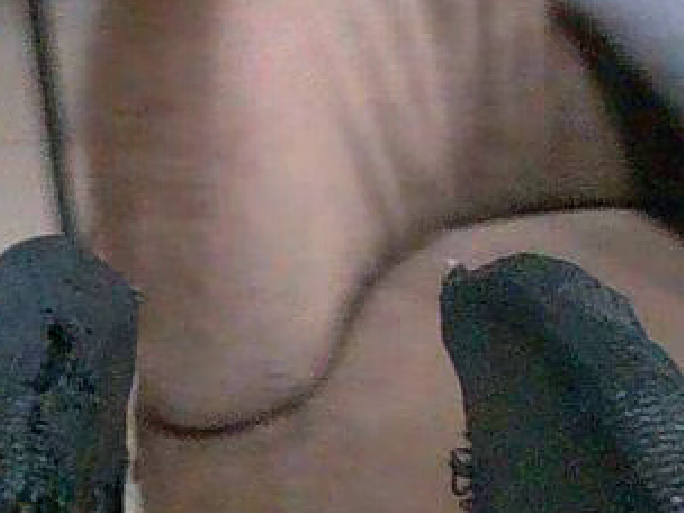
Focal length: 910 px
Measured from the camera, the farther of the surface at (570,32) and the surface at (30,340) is the surface at (570,32).
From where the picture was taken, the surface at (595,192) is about 81.0 centimeters away.
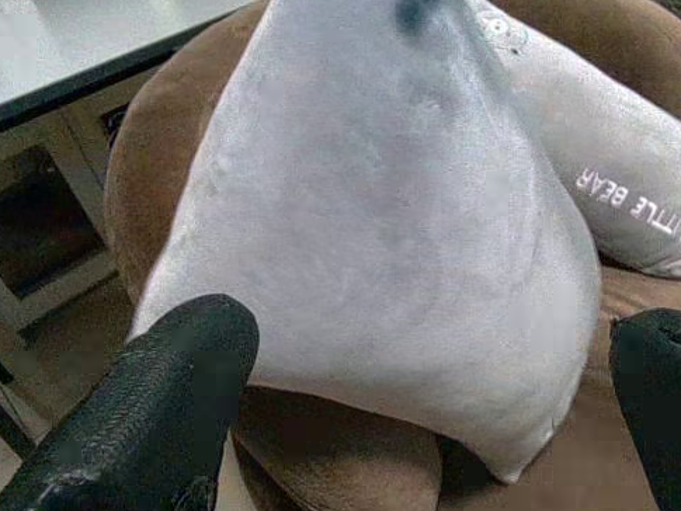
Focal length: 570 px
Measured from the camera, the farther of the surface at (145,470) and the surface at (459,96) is the surface at (459,96).
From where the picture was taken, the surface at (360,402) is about 34.2 centimeters away.
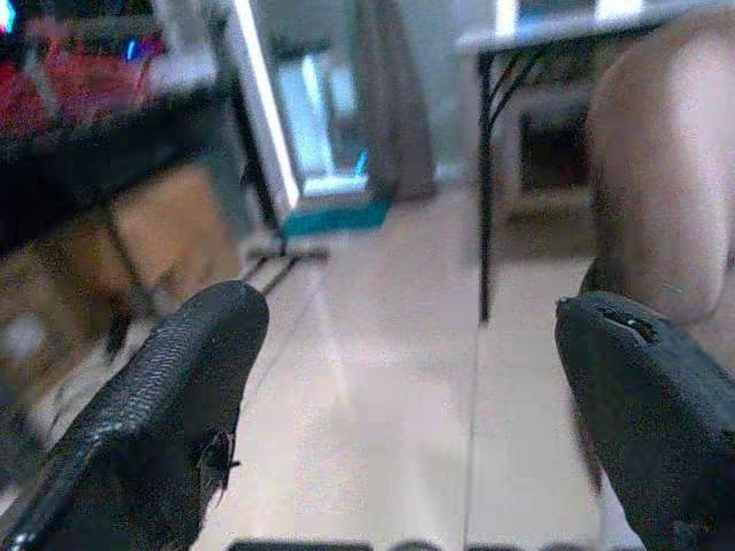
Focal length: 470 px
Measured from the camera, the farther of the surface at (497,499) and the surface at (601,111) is the surface at (497,499).
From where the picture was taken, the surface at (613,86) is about 68.3 centimeters away.
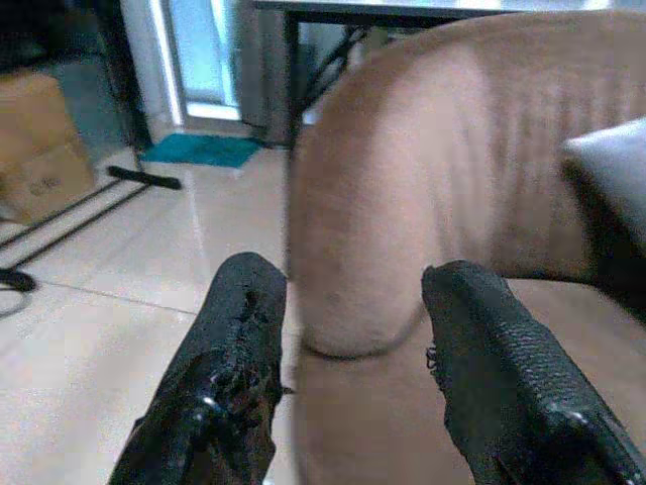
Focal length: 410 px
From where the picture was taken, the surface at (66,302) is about 112.1 centimeters away.
